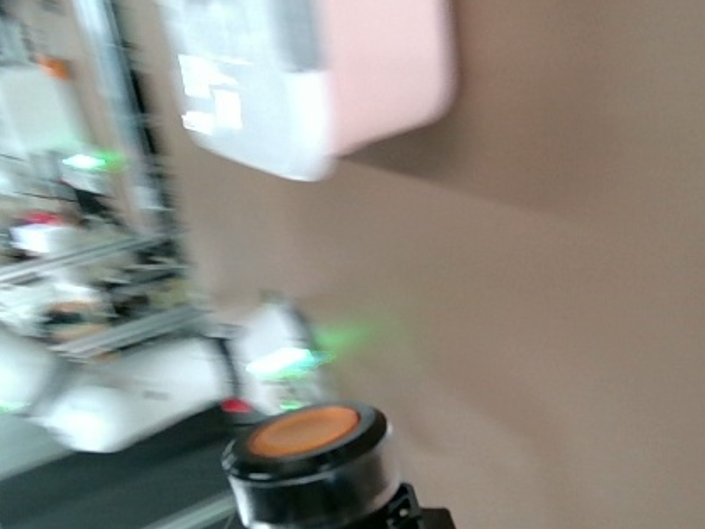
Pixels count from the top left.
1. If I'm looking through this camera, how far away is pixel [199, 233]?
64.2 in, roughly.
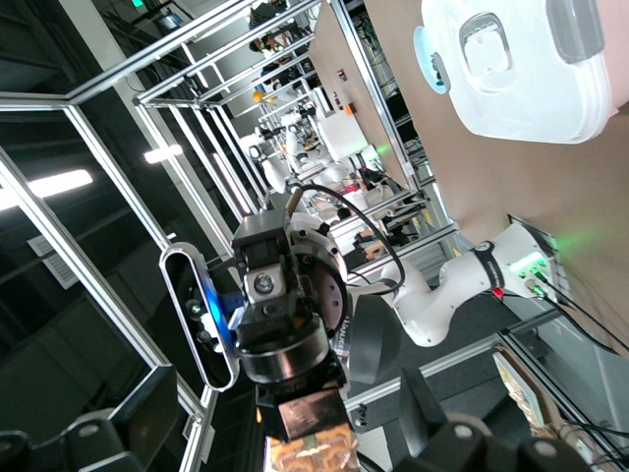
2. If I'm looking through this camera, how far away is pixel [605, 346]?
35.3 in, roughly.
